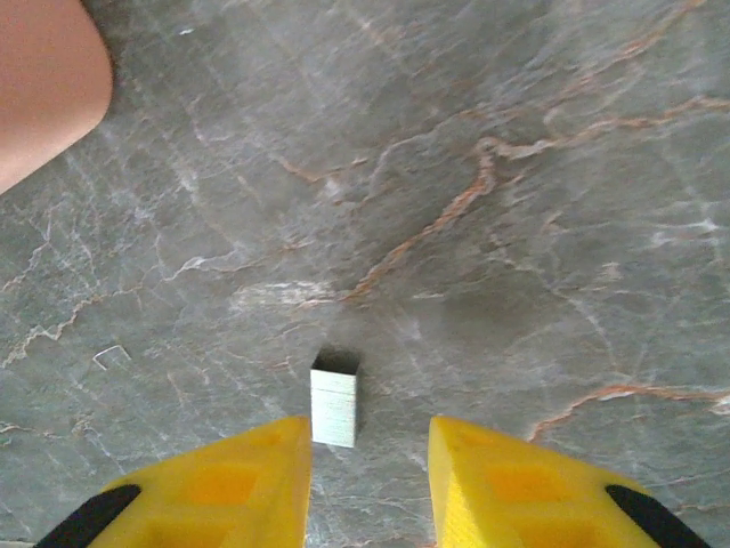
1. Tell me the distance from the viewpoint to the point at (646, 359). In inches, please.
It's 4.1 inches away.
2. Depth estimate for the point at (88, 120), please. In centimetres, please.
9.5 centimetres, roughly.
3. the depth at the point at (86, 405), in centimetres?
It's roughly 15.0 centimetres from the lens.
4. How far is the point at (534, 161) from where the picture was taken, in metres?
I'd estimate 0.089 metres.
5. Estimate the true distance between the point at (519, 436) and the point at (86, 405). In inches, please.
About 5.5 inches apart.
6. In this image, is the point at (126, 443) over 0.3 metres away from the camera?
No
